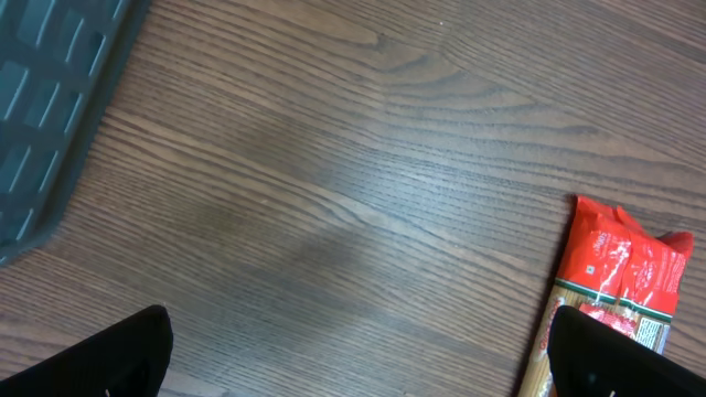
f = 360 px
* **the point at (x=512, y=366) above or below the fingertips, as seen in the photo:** Below
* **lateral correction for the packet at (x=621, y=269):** Right
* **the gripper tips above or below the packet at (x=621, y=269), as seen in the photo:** Below
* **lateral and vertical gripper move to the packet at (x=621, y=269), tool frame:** Right 18.8 centimeters, down 8.1 centimeters
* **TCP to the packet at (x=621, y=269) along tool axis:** 13.1 centimeters
